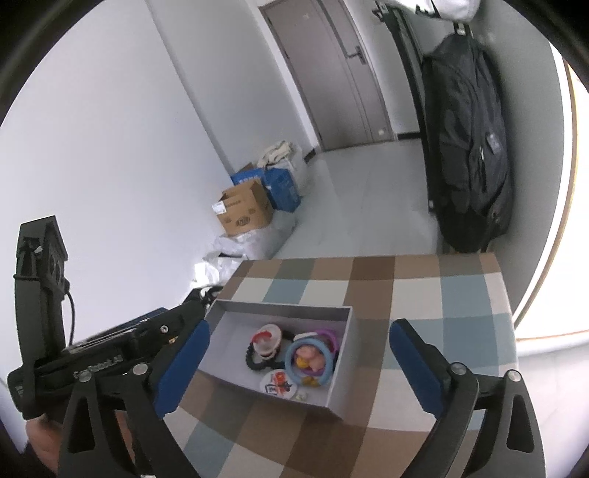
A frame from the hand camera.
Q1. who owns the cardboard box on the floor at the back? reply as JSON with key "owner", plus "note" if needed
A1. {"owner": null, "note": "can't tell from the photo"}

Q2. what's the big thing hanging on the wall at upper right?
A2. It's a black bag, hanging upright.

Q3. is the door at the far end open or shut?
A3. shut

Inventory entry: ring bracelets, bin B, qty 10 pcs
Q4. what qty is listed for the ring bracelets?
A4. 10 pcs

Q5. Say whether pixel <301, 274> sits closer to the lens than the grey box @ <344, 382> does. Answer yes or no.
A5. no

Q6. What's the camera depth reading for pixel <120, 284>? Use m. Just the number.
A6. 0.770

